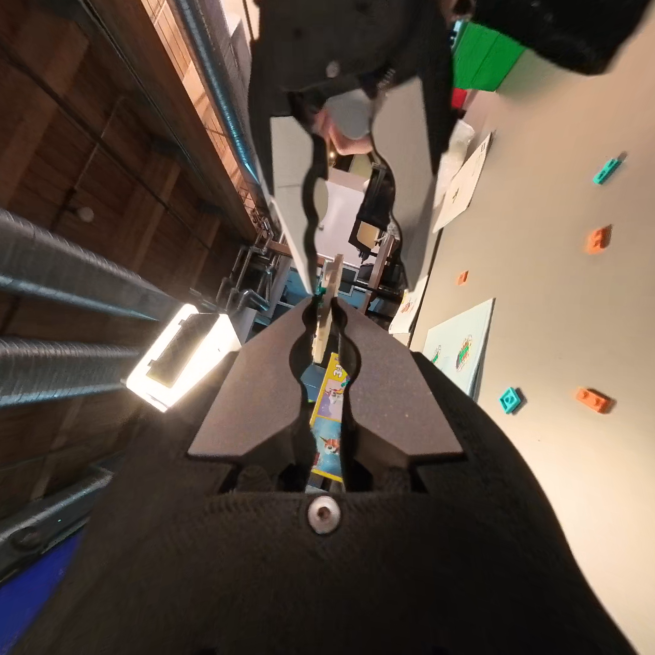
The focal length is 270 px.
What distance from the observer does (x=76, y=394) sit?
229.3 centimetres

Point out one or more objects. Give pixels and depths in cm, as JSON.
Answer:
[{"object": "lego assembly", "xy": [332, 280], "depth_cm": 13.5}, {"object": "green bin", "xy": [485, 60], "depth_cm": 47.8}]

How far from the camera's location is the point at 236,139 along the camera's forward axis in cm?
330.2

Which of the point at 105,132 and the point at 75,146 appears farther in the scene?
the point at 105,132

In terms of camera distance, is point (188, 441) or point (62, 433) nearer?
point (188, 441)

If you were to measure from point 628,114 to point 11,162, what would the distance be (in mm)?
2867

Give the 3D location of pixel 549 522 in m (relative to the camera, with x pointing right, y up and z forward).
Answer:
(0.043, -0.038, 0.053)

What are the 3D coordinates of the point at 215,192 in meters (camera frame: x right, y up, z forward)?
(-1.587, 1.911, 3.892)

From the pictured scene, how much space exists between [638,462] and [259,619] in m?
0.182

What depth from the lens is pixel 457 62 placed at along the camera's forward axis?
0.493 meters

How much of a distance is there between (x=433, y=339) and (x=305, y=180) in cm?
34.1

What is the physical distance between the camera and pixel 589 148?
231 mm

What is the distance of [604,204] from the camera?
19.7 centimetres

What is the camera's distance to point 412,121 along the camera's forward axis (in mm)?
129

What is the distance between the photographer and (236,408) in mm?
75

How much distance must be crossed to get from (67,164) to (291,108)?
10.970 ft

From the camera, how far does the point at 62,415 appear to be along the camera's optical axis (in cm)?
285.3

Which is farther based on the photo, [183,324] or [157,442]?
[183,324]
